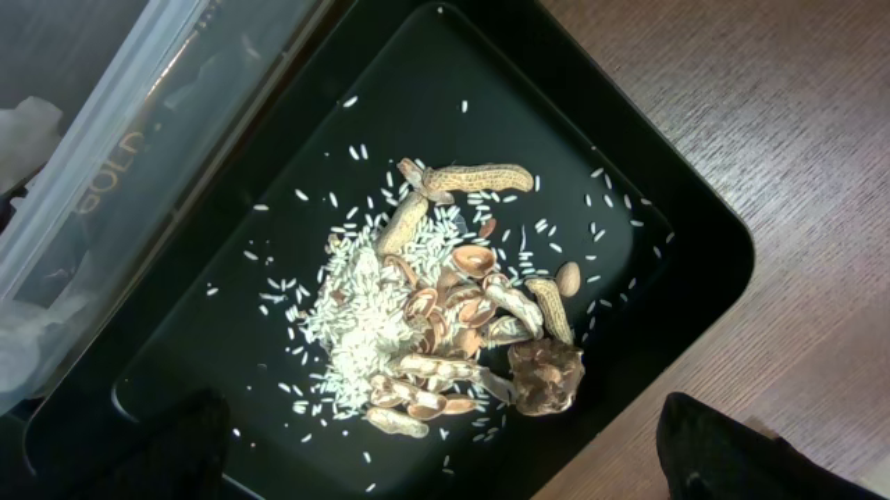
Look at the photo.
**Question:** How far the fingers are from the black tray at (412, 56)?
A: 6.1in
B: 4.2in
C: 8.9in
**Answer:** A

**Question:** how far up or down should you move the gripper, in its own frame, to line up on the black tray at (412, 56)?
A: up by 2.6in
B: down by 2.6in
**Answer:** A

